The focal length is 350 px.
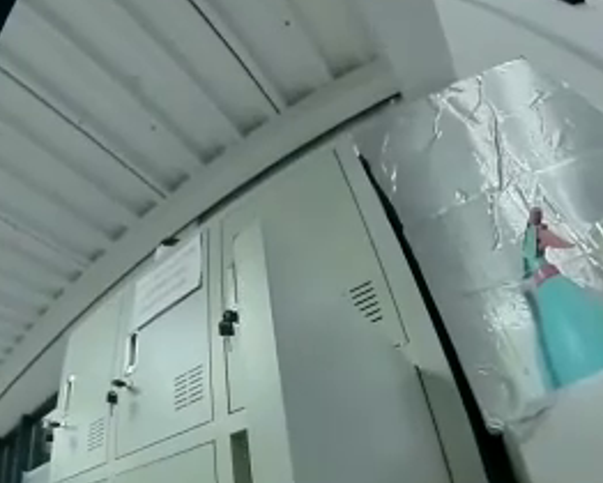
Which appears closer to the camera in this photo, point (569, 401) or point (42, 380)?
point (569, 401)

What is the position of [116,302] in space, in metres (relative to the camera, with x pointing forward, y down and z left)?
(0.844, 0.132, 0.479)

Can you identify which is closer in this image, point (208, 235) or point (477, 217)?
point (477, 217)

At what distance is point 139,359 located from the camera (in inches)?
25.09

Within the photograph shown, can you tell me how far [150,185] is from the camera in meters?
1.954

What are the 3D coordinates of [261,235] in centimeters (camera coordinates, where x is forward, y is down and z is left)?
(17.0, -0.3, 1.9)

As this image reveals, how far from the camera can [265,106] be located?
1.820 meters

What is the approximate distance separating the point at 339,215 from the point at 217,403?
343 millimetres

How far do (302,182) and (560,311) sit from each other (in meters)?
0.477

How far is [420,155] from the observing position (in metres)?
0.682

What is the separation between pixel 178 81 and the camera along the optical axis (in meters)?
1.651

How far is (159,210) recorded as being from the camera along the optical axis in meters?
2.018

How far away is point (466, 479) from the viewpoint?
24.5 centimetres

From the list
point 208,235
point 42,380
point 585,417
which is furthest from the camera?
point 42,380

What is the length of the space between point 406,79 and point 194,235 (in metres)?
1.231

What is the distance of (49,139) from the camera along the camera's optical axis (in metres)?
1.629

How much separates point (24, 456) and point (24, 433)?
247mm

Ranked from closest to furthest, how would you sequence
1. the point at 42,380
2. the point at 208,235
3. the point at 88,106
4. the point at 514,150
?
the point at 514,150 → the point at 208,235 → the point at 88,106 → the point at 42,380

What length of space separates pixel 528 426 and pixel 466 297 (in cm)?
25.0

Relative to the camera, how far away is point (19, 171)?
1.674 meters

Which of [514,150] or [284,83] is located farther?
[284,83]

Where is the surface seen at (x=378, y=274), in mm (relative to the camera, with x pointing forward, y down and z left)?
(454, 40, -100)

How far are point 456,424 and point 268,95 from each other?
5.799ft
